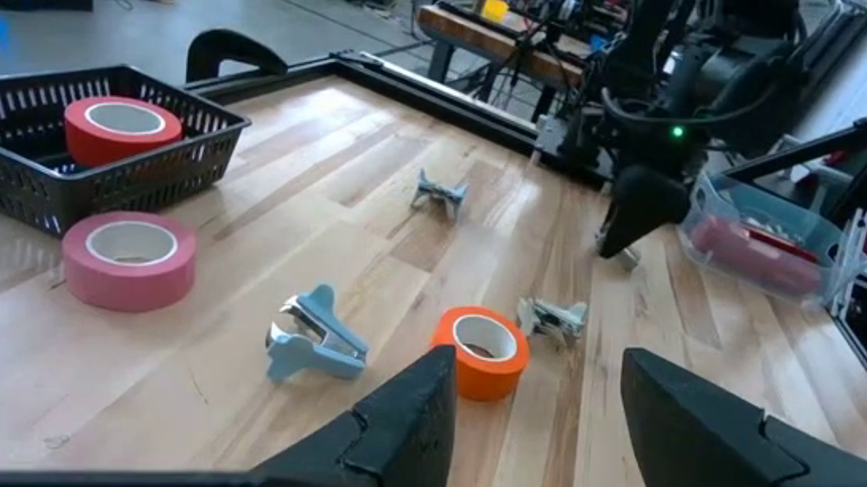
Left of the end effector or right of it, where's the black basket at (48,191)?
My answer: left.
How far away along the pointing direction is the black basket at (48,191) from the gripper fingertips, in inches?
I'd say 7.3 inches.
